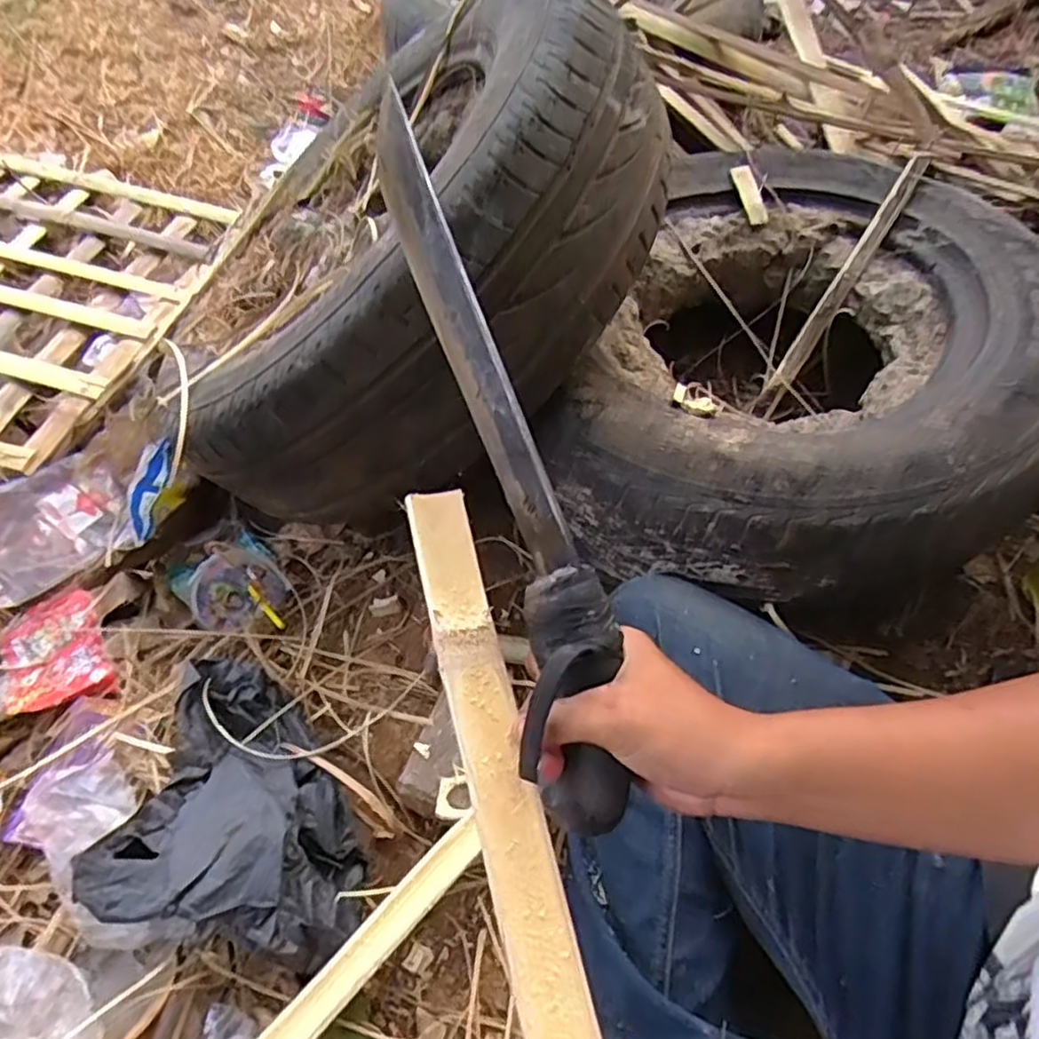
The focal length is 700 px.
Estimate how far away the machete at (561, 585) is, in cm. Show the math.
Opposite edges: (390, 80), (571, 834)
Physical size: about 40.4 cm
Size in pixels = sqrt((571 - 390)^2 + (834 - 80)^2) = 775 px
Distance from the camera = focal length * physical size / size in pixels = 700 * 40.4 / 775 = 36.5 cm
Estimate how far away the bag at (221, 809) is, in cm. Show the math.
Opposite edges: (258, 666), (100, 922)
Physical size: about 24.5 cm
Size in pixels = sqrt((258 - 100)^2 + (922 - 666)^2) = 301 px
Distance from the camera = focal length * physical size / size in pixels = 700 * 24.5 / 301 = 57.0 cm
